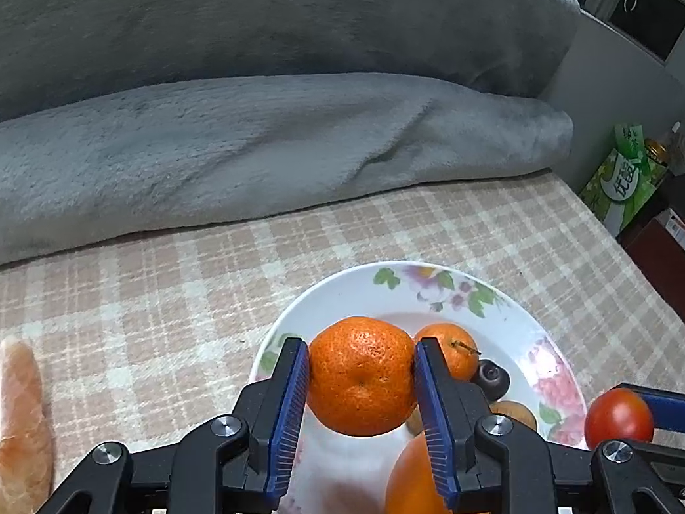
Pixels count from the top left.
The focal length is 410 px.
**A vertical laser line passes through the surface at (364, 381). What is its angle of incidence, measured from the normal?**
approx. 36 deg

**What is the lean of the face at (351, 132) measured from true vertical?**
approx. 39 deg

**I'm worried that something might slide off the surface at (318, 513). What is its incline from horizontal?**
approx. 37 deg

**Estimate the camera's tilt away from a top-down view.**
approx. 43 deg

